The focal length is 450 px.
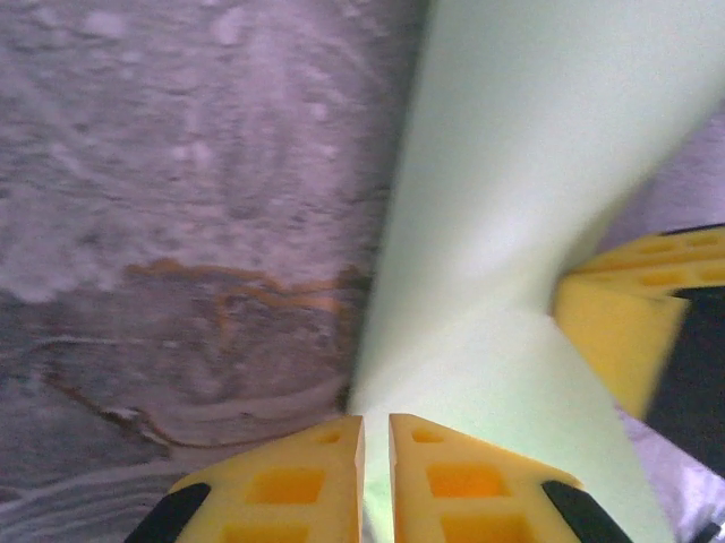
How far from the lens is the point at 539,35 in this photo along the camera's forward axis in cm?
9.9

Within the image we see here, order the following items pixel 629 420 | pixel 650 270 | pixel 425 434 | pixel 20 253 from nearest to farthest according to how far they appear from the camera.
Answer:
pixel 20 253
pixel 425 434
pixel 650 270
pixel 629 420

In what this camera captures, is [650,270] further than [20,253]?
Yes

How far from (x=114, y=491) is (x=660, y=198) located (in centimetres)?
18.5

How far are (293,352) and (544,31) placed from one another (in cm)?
8.9

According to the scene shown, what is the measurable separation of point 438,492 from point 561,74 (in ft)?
0.32

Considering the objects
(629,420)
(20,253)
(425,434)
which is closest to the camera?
(20,253)

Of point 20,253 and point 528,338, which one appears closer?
point 20,253

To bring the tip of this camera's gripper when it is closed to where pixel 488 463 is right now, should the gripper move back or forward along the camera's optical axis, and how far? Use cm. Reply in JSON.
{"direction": "back", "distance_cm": 2.4}

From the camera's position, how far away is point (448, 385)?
4.65 inches

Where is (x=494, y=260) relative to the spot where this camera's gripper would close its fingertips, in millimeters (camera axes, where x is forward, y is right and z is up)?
(21, 31, 38)

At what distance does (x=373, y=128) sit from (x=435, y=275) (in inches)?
1.47

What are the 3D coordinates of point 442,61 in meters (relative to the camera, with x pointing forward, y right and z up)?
(0.087, 0.015, 0.041)

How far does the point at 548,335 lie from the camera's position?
0.14 meters

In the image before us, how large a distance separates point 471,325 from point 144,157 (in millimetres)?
85

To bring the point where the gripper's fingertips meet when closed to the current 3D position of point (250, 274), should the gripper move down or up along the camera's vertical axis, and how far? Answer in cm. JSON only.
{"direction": "up", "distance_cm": 3.5}

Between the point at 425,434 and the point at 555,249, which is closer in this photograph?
the point at 425,434

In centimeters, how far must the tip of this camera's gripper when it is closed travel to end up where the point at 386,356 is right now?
1.8

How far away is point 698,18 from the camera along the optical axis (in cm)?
13.7

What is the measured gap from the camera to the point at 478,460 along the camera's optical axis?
69 mm

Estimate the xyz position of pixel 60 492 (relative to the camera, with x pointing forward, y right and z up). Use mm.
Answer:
(69, -48, -35)

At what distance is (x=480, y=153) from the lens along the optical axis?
0.10 meters

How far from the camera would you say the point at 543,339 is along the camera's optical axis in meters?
0.14

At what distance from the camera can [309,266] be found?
0.08 meters

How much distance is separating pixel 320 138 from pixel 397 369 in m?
0.06

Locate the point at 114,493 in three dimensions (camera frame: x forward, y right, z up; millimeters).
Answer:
(74, -43, -37)

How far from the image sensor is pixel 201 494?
61 mm
